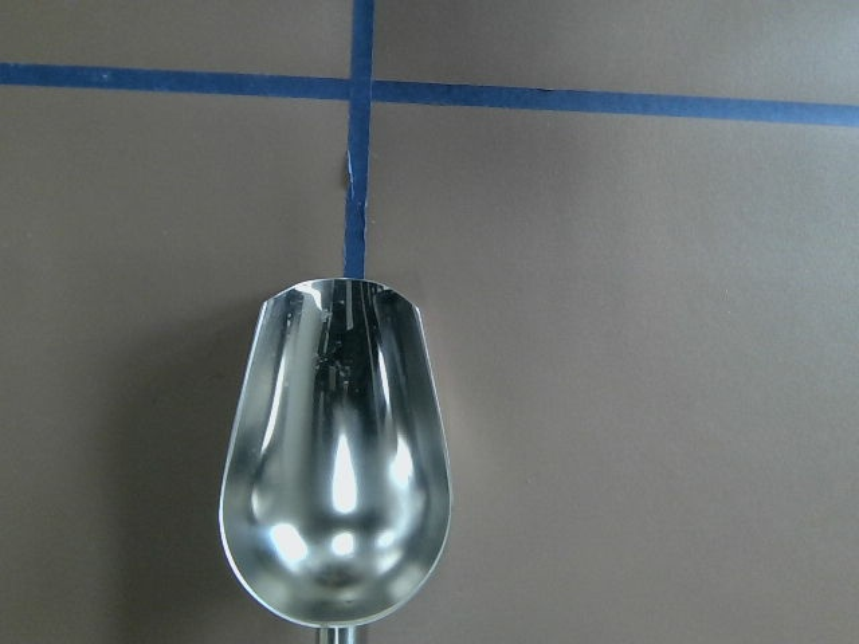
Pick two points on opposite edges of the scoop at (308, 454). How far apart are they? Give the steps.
Physical size ≈ 9.7 cm
Edge pixels: (227, 454), (446, 454)
Size in the image = 446 - 227 = 219 px
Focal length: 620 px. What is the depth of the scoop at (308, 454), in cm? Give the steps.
Distance = focal length * physical size / size in the image = 620 * 9.7 / 219 = 27.5 cm
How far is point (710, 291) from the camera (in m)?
0.31
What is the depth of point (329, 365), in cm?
28.2
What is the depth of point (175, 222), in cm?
29.6
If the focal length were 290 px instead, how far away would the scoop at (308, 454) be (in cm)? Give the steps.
Distance = focal length * physical size / size in the image = 290 * 9.7 / 219 = 12.8 cm
